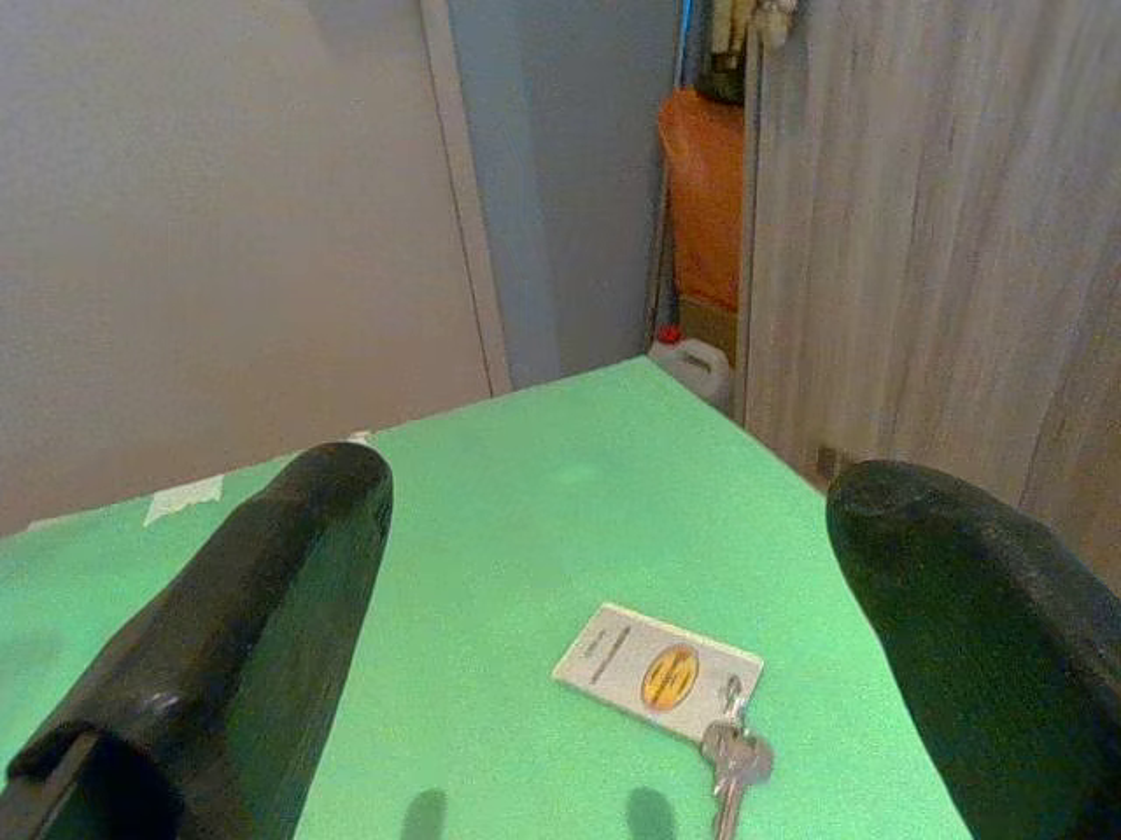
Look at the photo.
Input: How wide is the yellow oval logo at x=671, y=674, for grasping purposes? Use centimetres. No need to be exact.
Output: 2 cm.
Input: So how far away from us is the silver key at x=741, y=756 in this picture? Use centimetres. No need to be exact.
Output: 28 cm.
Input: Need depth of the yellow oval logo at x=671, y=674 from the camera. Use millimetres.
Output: 313 mm.
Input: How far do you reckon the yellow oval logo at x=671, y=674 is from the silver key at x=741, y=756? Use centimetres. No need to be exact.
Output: 5 cm.
